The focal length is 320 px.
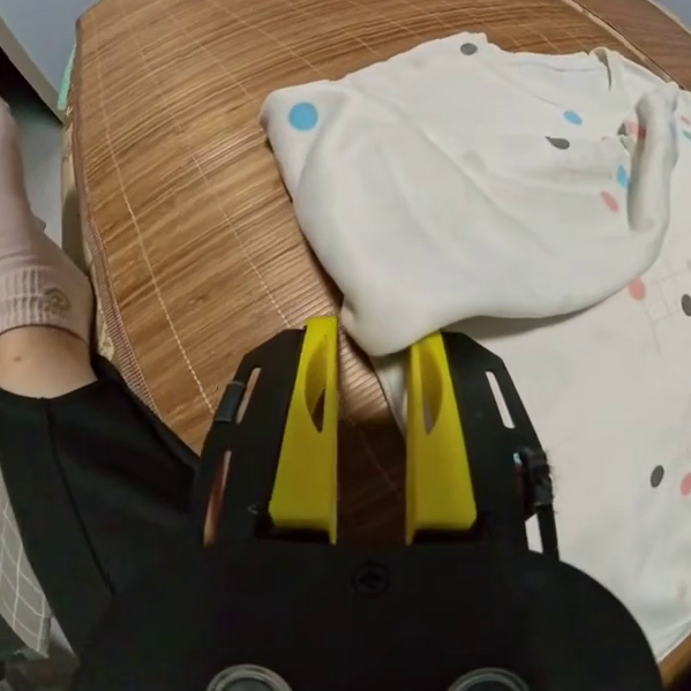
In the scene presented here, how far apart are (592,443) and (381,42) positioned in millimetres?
507

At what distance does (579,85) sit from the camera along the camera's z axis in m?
0.277

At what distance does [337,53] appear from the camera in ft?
0.995

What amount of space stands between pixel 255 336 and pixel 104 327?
159 mm

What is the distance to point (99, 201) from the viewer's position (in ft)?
0.911

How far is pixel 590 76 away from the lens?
10.99 inches

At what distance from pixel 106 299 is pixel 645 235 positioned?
1.734 feet

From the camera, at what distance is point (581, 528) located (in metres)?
0.196

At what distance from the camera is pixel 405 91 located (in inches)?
10.54

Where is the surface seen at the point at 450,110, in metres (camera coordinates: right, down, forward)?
(0.101, -0.233, 0.261)

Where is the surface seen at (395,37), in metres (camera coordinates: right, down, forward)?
(0.058, -0.405, 0.308)

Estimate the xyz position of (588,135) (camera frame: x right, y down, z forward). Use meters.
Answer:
(0.273, -0.236, 0.254)

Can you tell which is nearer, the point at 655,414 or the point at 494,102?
the point at 655,414

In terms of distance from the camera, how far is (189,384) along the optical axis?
239 millimetres

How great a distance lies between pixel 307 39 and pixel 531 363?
47.3 cm

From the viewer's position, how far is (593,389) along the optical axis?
21.6 cm

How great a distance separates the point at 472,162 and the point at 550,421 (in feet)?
0.750

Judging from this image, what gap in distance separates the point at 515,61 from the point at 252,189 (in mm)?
379

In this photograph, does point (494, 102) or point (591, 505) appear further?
point (494, 102)

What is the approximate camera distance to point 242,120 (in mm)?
287
